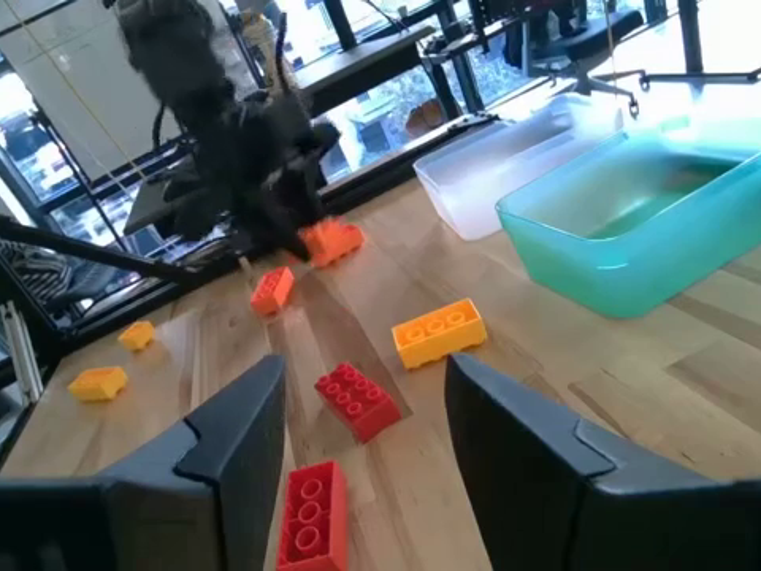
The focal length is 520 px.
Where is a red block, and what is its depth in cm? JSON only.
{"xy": [311, 540], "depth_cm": 27.6}
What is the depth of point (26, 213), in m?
3.336
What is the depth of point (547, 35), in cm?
306.4
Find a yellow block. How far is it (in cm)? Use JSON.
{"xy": [97, 386], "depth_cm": 55.7}
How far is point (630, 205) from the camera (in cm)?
44.2
